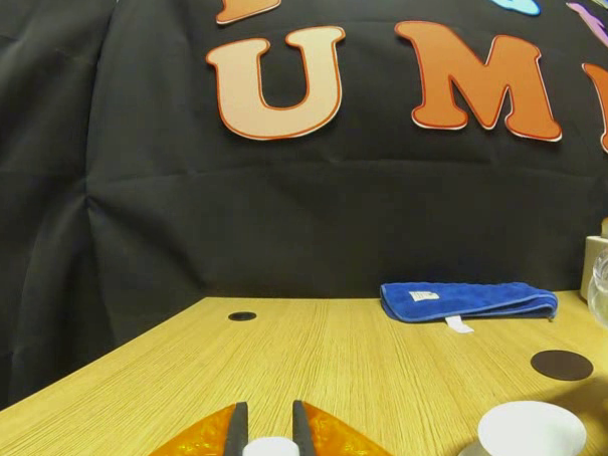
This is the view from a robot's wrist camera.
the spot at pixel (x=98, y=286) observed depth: 638 millimetres
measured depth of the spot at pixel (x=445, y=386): 306 millimetres
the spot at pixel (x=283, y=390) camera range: 320 millimetres
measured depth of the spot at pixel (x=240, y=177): 665 millimetres
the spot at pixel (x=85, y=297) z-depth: 589 millimetres
